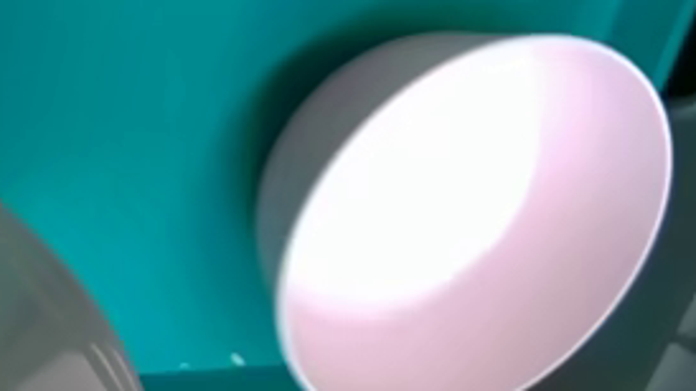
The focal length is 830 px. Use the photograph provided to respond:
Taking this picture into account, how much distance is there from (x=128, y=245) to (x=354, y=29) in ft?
0.29

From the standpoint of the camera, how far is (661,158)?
24.7cm

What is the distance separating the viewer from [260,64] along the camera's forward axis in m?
0.23

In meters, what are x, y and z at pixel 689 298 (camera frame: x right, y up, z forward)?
(0.106, -0.034, 0.288)

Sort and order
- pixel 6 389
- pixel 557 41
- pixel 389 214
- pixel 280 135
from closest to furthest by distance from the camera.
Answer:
pixel 6 389, pixel 557 41, pixel 280 135, pixel 389 214

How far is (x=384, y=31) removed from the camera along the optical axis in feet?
0.81

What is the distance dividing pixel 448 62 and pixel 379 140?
5.3 cm

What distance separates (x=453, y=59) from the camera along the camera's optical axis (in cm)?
20.3

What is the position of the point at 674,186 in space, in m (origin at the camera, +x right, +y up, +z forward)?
(0.101, 0.001, 0.292)

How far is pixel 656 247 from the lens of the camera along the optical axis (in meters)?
0.30

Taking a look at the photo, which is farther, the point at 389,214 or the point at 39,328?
the point at 389,214

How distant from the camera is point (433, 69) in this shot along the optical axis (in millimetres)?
202

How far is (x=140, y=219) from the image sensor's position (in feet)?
0.77

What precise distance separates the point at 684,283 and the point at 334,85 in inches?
5.39

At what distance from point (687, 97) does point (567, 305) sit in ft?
0.24

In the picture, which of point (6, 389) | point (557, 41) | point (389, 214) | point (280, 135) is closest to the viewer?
point (6, 389)

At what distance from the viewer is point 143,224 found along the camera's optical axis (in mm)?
235

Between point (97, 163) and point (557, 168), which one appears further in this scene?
point (557, 168)

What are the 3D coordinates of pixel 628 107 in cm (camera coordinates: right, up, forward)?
(7.1, 2.2, 24.1)

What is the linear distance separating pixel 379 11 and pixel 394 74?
38mm

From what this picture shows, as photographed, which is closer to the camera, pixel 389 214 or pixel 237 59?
pixel 237 59

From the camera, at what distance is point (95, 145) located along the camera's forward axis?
0.715 feet

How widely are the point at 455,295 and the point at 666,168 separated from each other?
0.07 m
